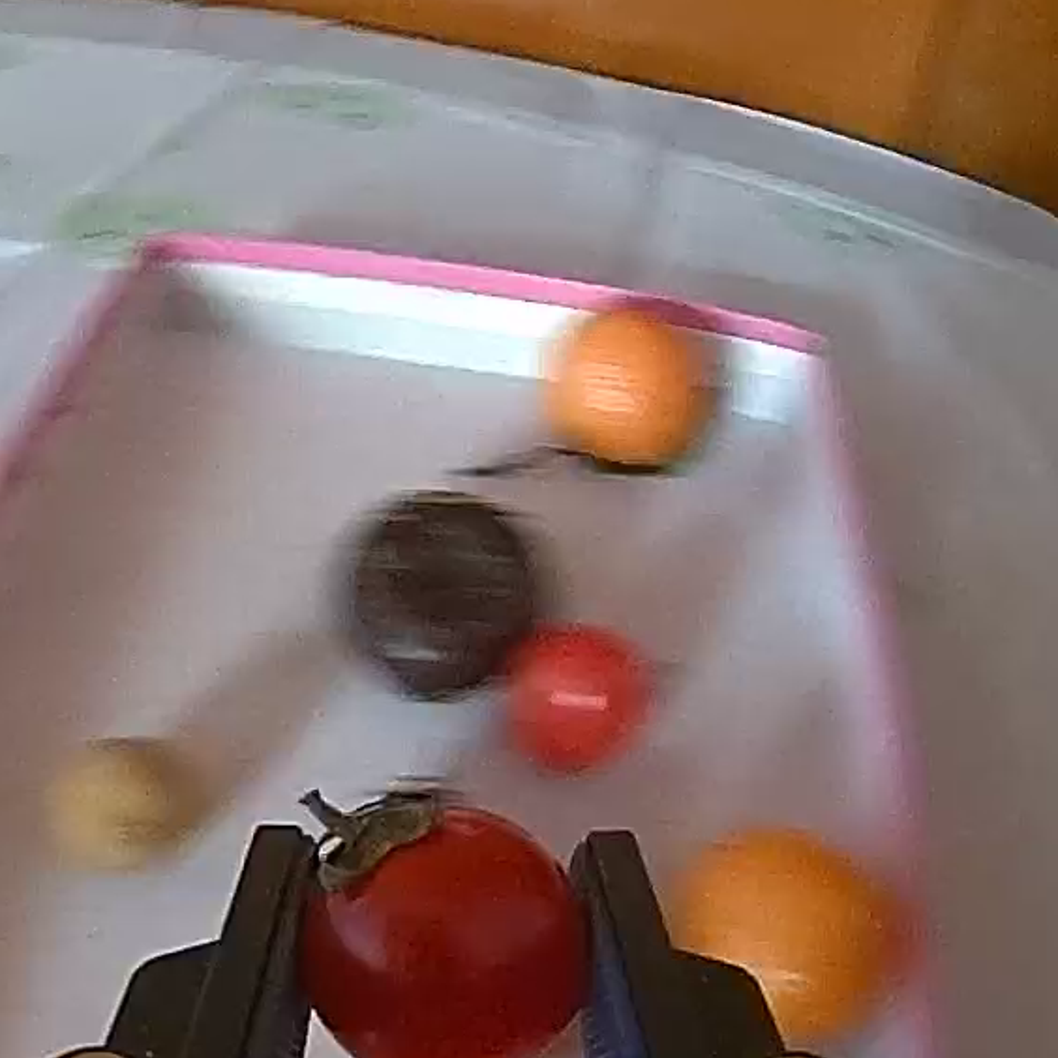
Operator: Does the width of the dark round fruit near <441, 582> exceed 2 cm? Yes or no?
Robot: yes
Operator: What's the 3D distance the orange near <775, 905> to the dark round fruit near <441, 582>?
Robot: 9.1 cm
